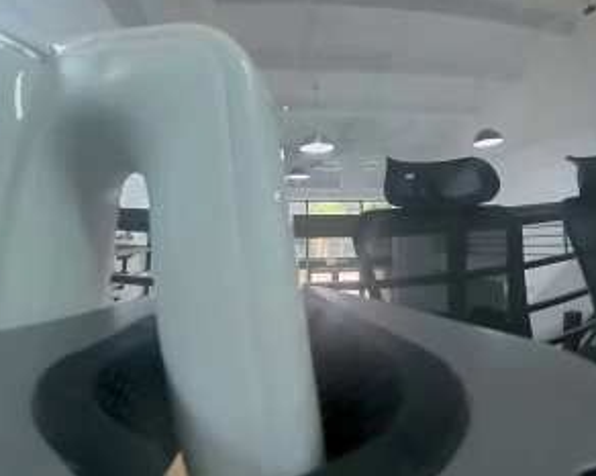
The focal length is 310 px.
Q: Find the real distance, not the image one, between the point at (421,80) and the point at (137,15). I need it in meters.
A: 4.80 m
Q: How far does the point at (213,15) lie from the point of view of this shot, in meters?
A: 3.03 m
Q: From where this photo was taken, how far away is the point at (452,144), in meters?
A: 6.10 m
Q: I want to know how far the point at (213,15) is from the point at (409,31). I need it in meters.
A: 2.75 m
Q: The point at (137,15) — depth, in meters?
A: 1.30 m
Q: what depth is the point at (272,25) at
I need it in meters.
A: 3.39 m
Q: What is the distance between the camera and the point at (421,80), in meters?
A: 4.67 m
